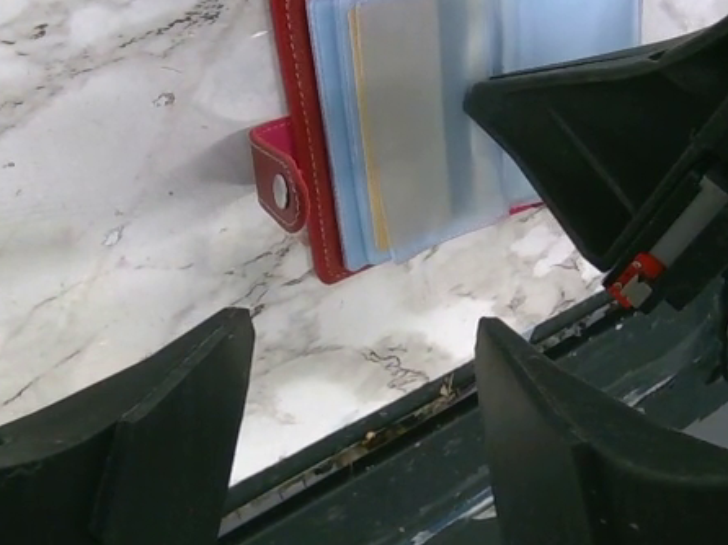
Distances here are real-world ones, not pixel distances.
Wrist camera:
The distance separating point 103,224 and point 425,412 is roughly 17.2cm.
Checking point 17,183 against point 255,470, the one with less depth is point 17,183.
Out of point 405,320 and point 211,467, closest to the camera is point 211,467.
A straight line from point 405,320 to point 105,425 would be 19.2cm long.
The depth of point 105,425 is 8.2cm.
Out of point 103,224 and point 425,412, closest to the camera is point 103,224.
The direct distance between point 211,467 and point 17,183 works out to 10.6cm.
